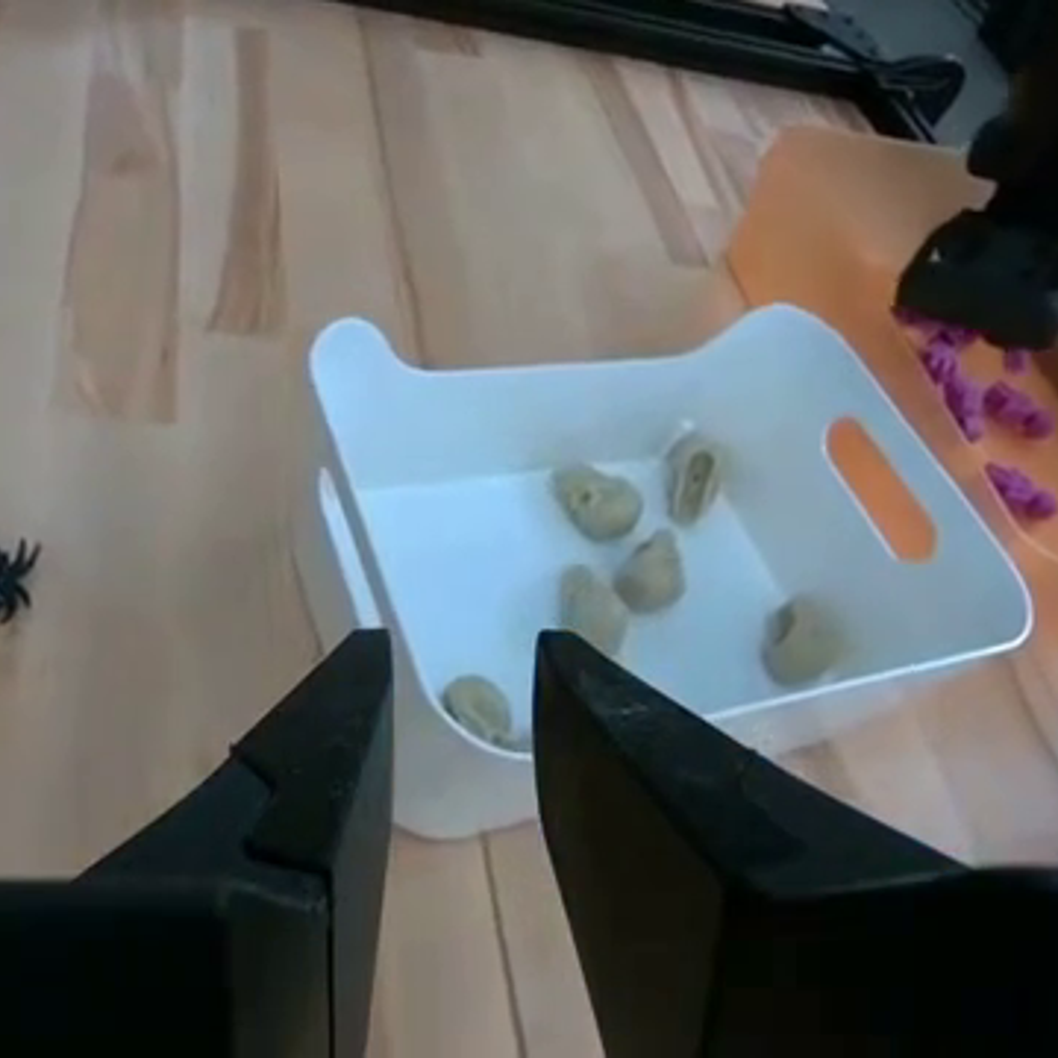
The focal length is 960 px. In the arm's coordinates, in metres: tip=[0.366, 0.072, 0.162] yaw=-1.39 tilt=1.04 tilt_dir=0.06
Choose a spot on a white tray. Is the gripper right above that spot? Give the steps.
White tray: at (439, 542)
Spot straight below the gripper: (300, 1010)
Error right in the picture ~ 0.039 m
Error up in the picture ~ 0.148 m
Picture right, in the arm's axes = (cos(yaw), sin(yaw)) = (cos(-1.39), sin(-1.39)) = (0.180, -0.984)
Picture up, in the arm's axes = (-sin(yaw), cos(yaw)) = (0.984, 0.180)
Move = error right * picture right + error up * picture up = 0.039 * (0.180, -0.984) + 0.148 * (0.984, 0.180) = (0.153, -0.012) m
New position = tip + move = (0.366, 0.072) + (0.153, -0.012) = (0.519, 0.060) m
Distance to move = sqrt(0.153**2 + (-0.012)**2) = 0.153 m
Lined up (within 0.02 m)? 0.153 >= 0.02, so no
